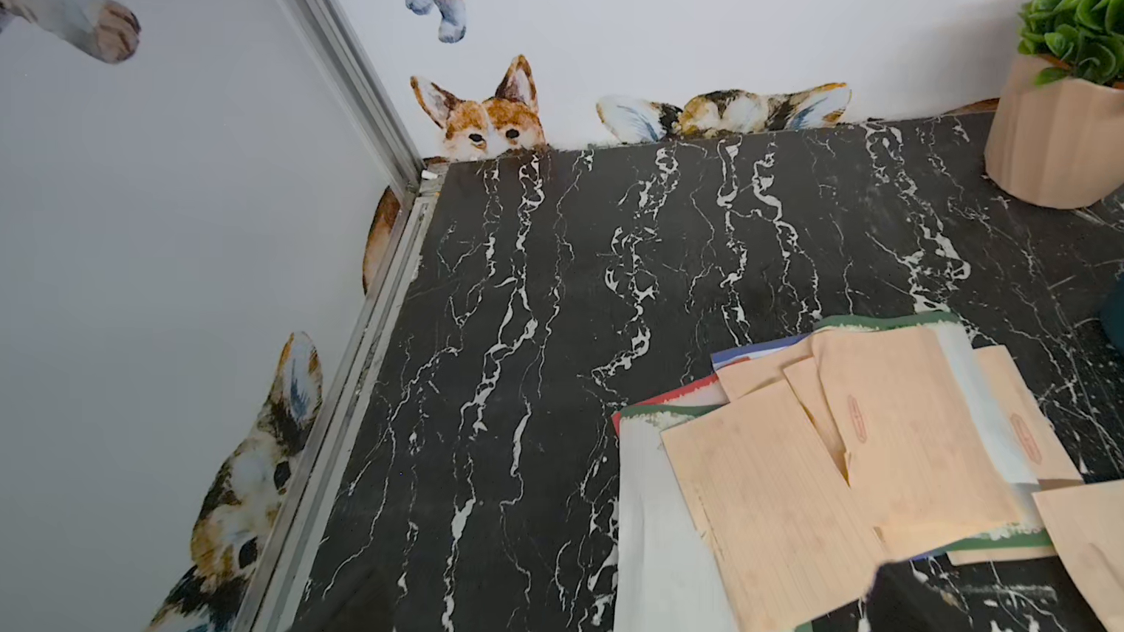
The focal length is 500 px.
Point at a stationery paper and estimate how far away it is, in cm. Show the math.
Pixel: (793, 545)
Endpoints: (706, 539), (842, 479)
Size in pixels = sqrt((842 - 706)^2 + (539 - 479)^2) = 149 px
True size: about 9.8 cm
Distance from the camera = focal length * true size / size in pixels = 500 * 9.8 / 149 = 32.9 cm
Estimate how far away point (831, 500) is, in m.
0.323
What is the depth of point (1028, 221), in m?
0.450
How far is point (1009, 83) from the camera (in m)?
0.420
